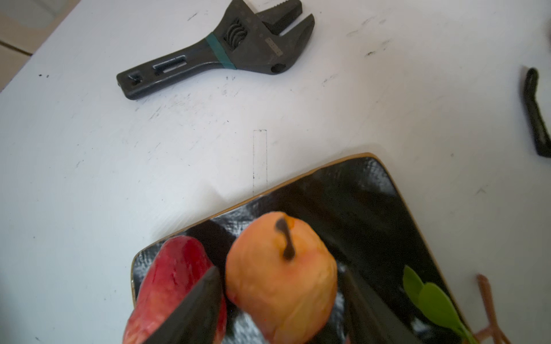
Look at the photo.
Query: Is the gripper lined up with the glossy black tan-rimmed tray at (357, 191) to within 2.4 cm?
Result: nope
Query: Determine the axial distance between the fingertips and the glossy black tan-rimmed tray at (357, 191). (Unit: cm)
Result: 4.6
